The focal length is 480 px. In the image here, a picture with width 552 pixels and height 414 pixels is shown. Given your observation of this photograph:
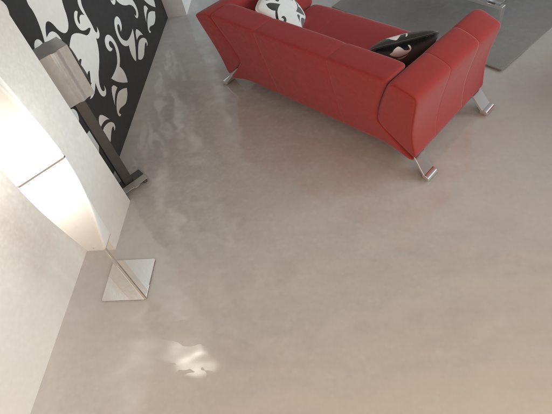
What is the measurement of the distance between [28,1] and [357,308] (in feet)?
8.19

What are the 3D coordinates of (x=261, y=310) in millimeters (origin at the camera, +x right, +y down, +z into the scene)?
(-78, 569, 2620)

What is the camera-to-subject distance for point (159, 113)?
3.87m

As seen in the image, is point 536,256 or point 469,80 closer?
point 536,256

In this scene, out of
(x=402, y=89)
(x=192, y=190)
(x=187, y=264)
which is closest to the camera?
(x=402, y=89)

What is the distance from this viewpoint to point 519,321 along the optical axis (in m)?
2.34

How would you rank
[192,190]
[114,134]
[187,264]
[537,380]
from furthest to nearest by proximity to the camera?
[114,134], [192,190], [187,264], [537,380]

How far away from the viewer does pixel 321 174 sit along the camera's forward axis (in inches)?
125

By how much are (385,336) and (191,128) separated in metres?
2.16

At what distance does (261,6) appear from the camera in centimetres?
327

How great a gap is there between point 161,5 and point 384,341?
153 inches

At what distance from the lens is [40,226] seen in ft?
8.73

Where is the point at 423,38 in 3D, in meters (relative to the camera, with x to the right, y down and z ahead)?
(0.85, -0.97, 2.74)

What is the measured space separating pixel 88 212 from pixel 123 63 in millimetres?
1909

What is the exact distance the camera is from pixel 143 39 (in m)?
4.21

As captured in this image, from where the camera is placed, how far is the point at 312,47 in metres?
2.80

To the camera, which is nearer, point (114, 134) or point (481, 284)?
point (481, 284)

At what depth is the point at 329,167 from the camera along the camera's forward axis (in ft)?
10.5

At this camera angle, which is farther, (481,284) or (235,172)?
(235,172)

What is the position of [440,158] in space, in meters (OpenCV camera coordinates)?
(1.06, -0.31, 3.07)

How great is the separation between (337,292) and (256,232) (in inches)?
25.8

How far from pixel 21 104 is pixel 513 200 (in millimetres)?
2572

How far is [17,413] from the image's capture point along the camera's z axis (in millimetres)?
2393
